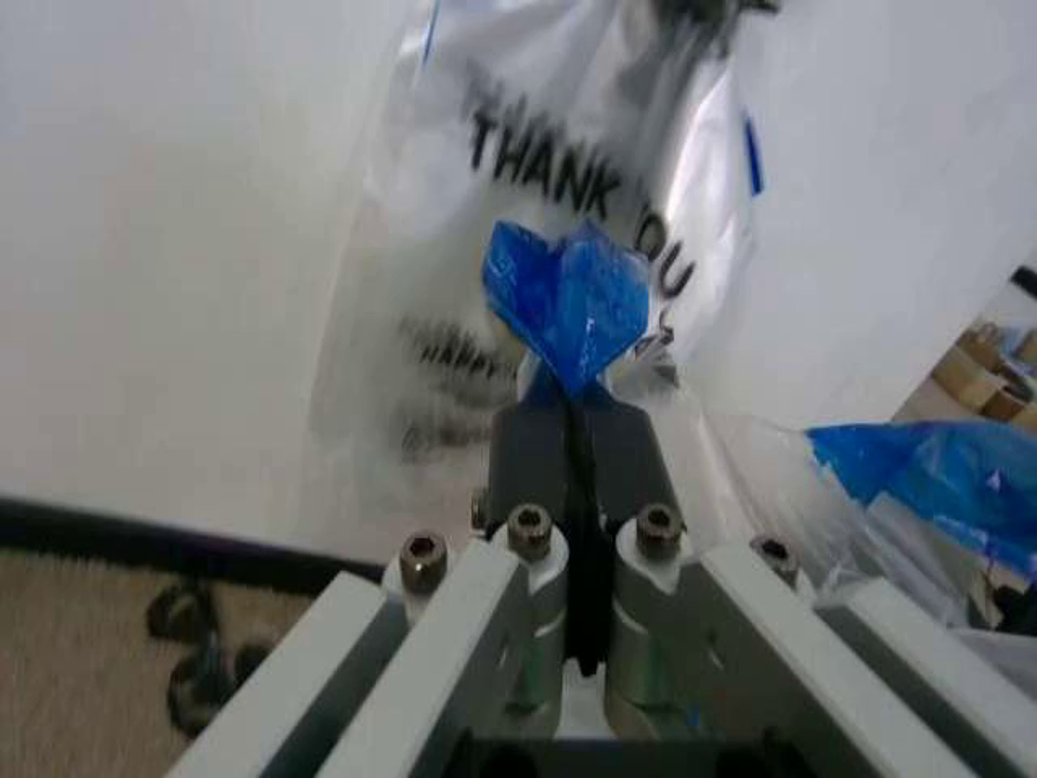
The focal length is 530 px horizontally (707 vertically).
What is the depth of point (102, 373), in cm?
42.3
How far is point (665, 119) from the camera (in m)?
0.39
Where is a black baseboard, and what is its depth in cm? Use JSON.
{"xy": [34, 527], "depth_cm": 47.5}
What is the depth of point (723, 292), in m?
0.41
